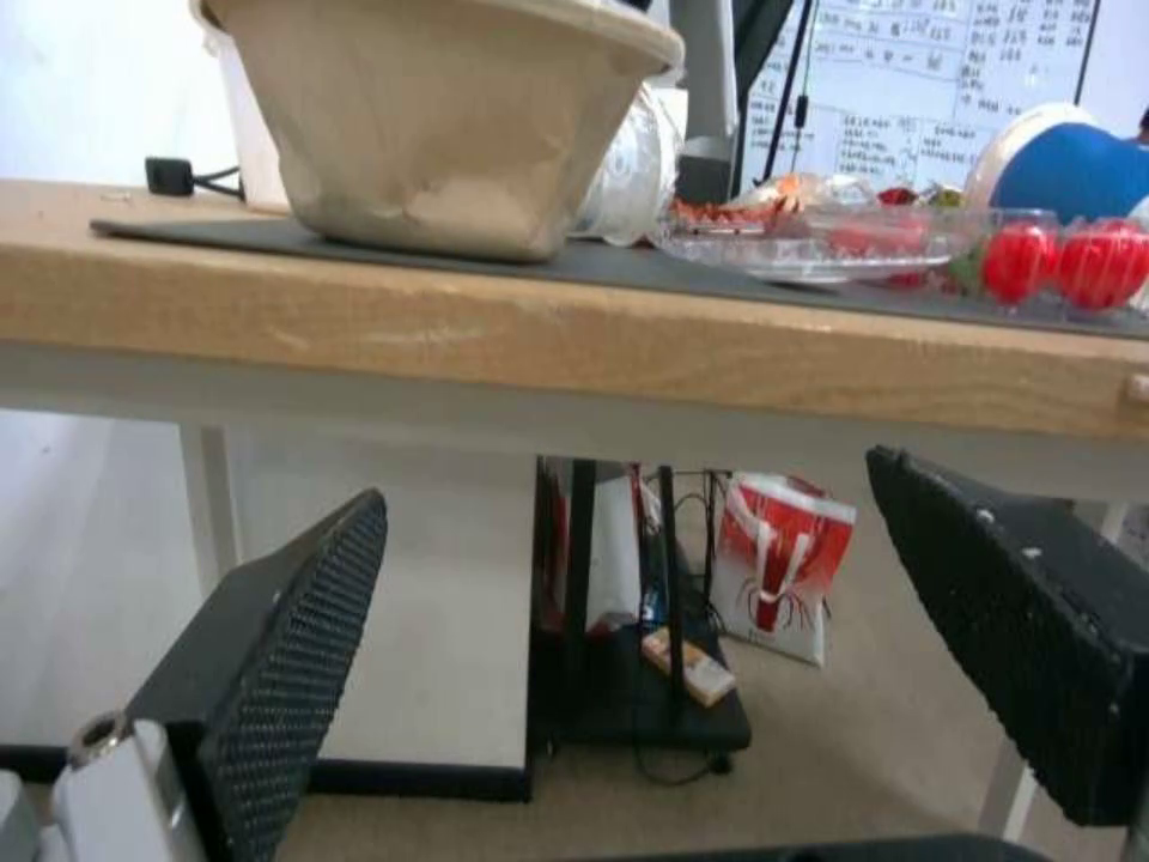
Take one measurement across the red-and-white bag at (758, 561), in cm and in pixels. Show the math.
True size ≈ 26.9 cm
Edges: (715, 552), (832, 577)
Size in pixels = √((832 − 715)² + (577 − 552)²) = 120 px
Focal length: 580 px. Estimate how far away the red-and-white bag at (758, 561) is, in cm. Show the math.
Depth = focal length × true size / size in pixels = 580 × 26.9 / 120 = 130.0 cm
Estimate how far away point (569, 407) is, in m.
0.181
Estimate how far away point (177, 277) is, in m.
0.165
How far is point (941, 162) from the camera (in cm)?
246.2
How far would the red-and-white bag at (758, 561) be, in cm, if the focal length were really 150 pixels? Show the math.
Depth = focal length × true size / size in pixels = 150 × 26.9 / 120 = 33.6 cm
